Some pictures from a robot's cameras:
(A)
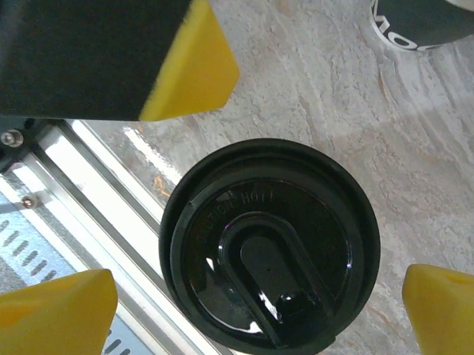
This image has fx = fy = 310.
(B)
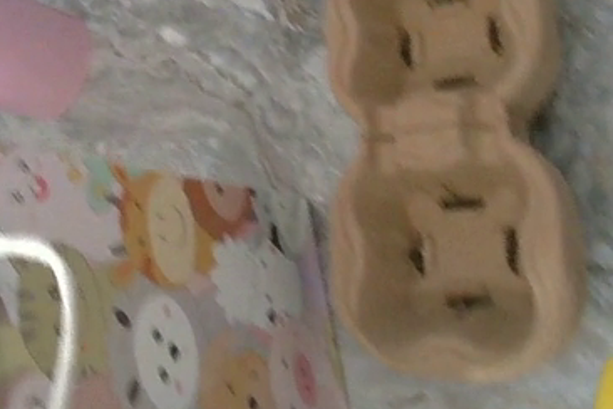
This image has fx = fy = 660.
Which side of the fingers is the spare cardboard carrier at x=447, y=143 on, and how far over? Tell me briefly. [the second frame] Just about 8 centimetres right.
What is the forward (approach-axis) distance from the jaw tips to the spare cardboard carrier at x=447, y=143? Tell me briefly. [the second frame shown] 19 centimetres in the pointing direction.
